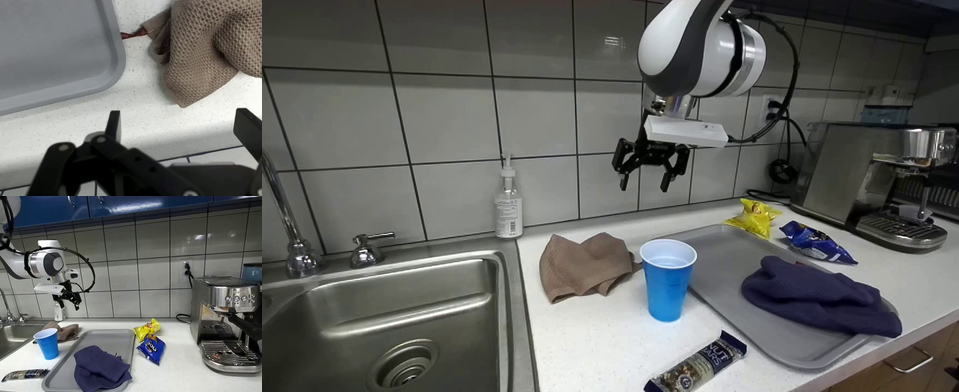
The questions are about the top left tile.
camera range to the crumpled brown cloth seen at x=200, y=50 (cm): 29
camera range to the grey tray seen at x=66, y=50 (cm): 30
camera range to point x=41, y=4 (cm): 26
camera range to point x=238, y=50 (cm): 28
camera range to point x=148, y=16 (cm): 29
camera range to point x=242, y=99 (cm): 39
